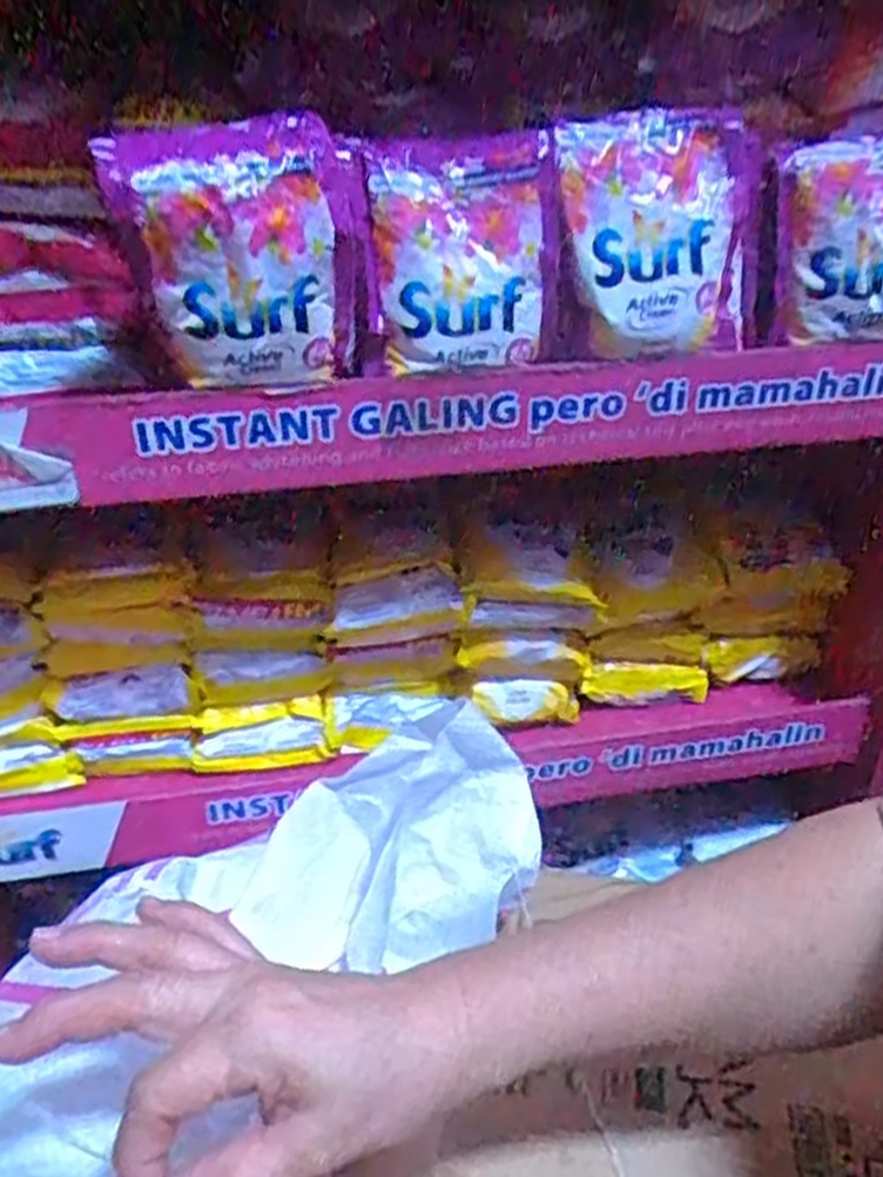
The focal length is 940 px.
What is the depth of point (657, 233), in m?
0.420
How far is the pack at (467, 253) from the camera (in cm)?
42.1
